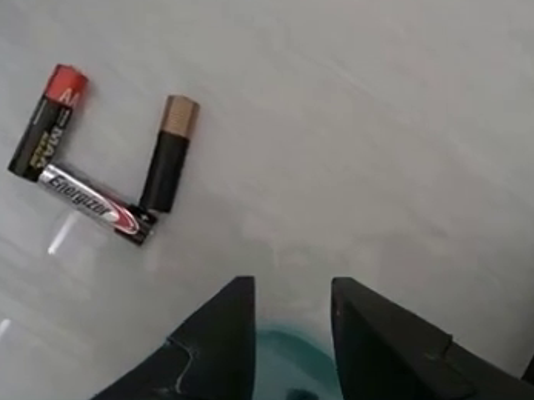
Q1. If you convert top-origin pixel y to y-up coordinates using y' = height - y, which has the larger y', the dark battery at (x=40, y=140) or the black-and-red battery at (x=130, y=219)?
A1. the dark battery

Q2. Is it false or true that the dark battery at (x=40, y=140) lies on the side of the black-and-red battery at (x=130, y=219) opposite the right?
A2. true

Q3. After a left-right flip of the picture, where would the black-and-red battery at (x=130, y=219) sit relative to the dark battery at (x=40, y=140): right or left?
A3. left

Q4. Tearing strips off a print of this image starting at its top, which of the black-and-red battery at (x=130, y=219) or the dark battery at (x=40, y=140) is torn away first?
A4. the dark battery

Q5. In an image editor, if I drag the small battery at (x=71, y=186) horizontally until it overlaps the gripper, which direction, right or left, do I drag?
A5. right

